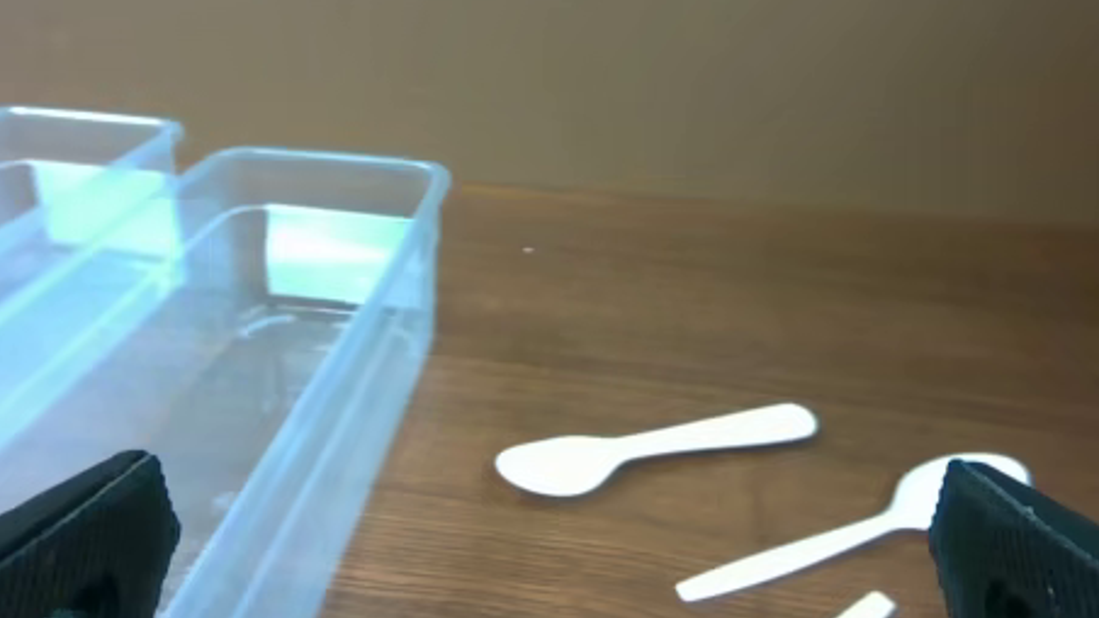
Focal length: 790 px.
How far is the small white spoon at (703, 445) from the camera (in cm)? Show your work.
Actual span ≈ 15.3 cm
Opposite edges: (503, 475), (815, 429)
Span in the image = √((815 − 503)² + (475 − 429)²) = 315 px
Distance = focal length × actual span / span in the image = 790 × 15.3 / 315 = 38.4 cm
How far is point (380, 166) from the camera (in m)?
0.41
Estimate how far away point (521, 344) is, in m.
0.44
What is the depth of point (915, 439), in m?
0.38
